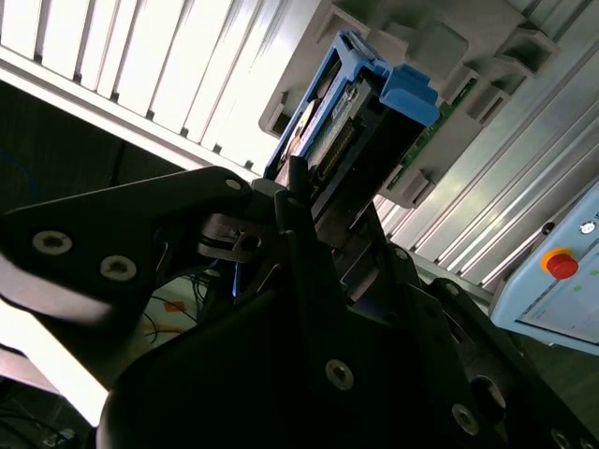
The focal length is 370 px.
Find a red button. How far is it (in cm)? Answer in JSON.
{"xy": [562, 267], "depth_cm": 41.9}
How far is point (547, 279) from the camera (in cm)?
45.1
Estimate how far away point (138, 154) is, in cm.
130.1
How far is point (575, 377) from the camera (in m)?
1.879
